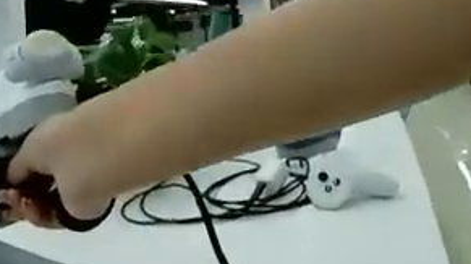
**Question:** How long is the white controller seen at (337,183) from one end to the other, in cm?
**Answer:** about 10.3 centimeters

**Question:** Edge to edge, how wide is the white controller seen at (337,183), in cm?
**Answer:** about 6.4 centimeters

